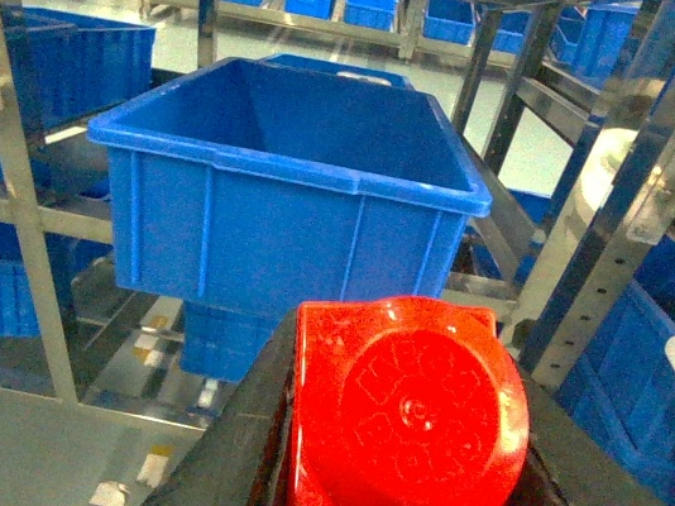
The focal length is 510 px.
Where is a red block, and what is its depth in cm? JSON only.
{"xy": [412, 414], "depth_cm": 6.4}
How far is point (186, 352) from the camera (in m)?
0.958
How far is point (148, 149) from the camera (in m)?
0.425
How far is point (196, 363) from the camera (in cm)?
96.2
